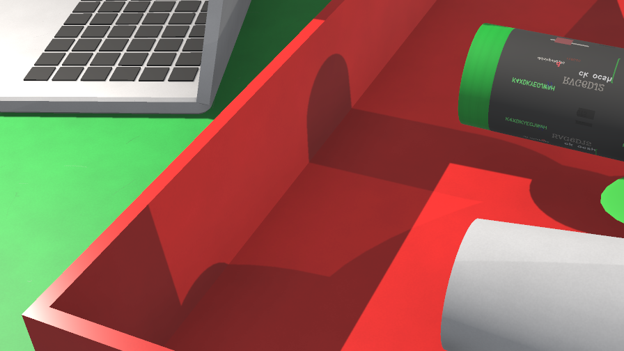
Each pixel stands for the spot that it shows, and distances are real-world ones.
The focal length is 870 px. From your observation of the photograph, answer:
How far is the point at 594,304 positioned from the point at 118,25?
1.371 feet

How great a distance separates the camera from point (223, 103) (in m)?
0.544

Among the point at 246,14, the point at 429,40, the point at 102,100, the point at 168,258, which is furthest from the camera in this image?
the point at 246,14

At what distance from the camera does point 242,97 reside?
404 mm

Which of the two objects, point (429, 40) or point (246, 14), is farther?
point (246, 14)

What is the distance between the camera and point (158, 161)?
49.8 centimetres

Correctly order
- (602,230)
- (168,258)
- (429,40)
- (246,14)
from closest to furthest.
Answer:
(168,258) < (602,230) < (429,40) < (246,14)

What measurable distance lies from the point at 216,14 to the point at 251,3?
0.168m

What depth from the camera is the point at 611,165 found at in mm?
463

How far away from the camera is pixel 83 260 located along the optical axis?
32.1 cm

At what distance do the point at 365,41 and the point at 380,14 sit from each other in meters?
0.024

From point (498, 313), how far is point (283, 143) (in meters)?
0.171

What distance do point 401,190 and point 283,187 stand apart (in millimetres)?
62

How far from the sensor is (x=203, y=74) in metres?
0.515

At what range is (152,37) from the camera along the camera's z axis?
59.4cm

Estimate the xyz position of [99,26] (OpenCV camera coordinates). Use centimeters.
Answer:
(-14.8, -10.4, 61.0)

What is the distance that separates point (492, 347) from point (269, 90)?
169mm

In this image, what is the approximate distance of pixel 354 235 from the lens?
1.417 ft

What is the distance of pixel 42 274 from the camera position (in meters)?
0.428

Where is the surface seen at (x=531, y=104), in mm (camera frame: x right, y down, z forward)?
(101, -33, 403)

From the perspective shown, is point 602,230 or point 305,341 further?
point 602,230

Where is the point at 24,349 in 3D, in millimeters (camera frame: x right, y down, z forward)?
(-128, 78, 389)
